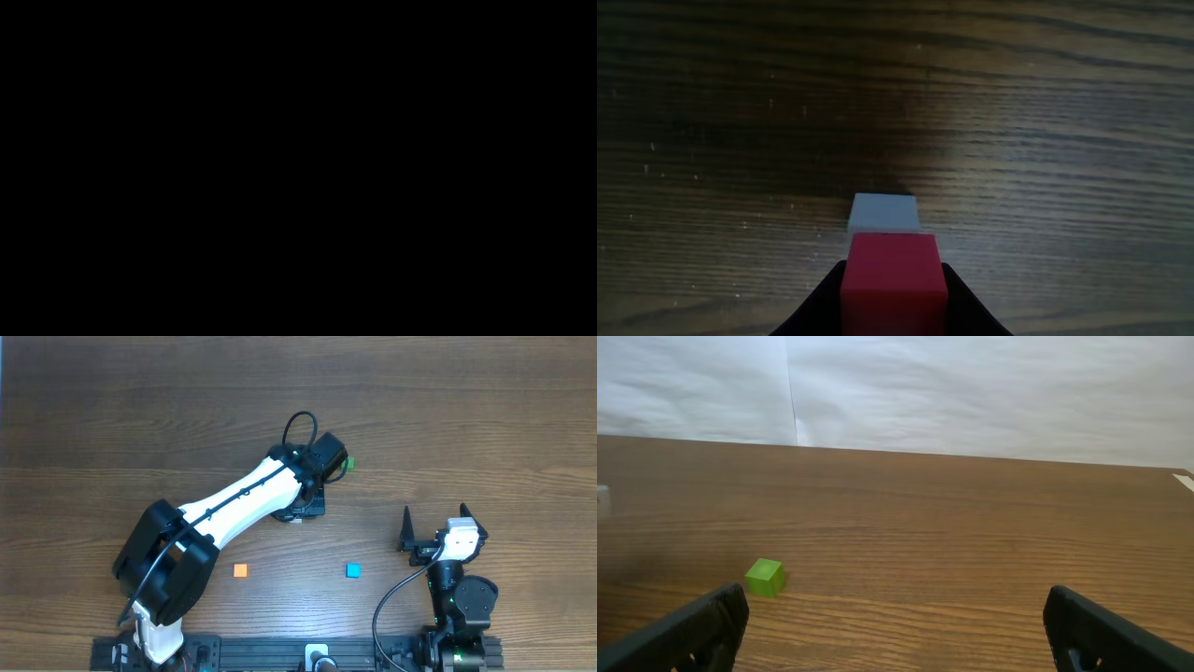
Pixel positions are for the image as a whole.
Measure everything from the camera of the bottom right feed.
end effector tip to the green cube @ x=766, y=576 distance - 9 inches.
